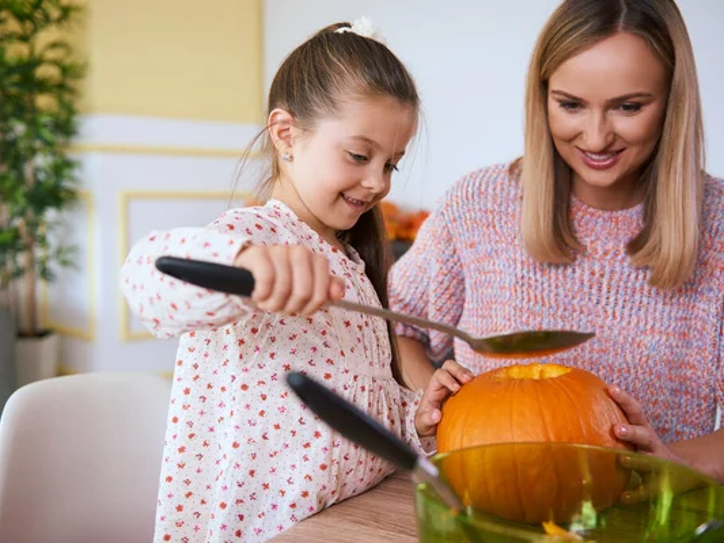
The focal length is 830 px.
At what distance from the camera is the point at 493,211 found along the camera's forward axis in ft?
5.00

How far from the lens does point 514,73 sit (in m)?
3.27

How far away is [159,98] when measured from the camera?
434 cm

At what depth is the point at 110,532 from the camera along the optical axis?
1.26 m

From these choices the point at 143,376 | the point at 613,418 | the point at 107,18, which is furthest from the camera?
the point at 107,18

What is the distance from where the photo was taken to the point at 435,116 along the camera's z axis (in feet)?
11.9

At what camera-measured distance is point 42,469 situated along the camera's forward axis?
47.2 inches

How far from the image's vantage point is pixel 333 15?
13.5 feet

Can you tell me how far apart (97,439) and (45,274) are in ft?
10.7

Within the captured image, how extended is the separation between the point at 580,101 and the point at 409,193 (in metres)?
2.54

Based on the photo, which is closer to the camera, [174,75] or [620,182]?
[620,182]

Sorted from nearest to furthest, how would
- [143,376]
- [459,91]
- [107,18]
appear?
1. [143,376]
2. [459,91]
3. [107,18]

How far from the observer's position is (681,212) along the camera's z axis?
4.30ft

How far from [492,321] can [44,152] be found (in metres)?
3.39

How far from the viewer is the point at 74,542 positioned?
122cm

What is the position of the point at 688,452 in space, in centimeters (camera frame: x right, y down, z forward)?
(44, 25, 113)

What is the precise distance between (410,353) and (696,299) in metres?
0.49

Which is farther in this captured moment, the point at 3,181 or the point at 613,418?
the point at 3,181

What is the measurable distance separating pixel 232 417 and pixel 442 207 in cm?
67

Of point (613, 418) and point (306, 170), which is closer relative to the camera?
point (613, 418)

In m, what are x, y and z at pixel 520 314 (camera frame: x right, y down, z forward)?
(0.28, 0.08, 1.48)

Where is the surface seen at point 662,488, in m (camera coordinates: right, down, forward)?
(0.27, 0.19, 0.73)

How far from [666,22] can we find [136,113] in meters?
3.44
